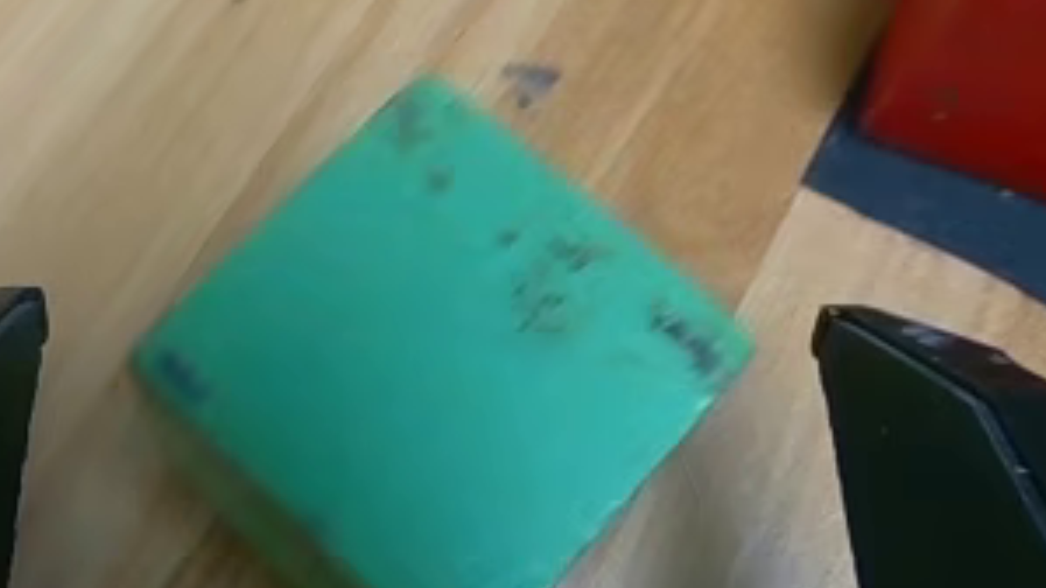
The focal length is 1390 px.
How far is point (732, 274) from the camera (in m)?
0.167
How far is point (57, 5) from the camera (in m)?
0.179
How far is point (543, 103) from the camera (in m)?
0.174
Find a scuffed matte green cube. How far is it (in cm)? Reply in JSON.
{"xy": [442, 376], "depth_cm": 11.9}
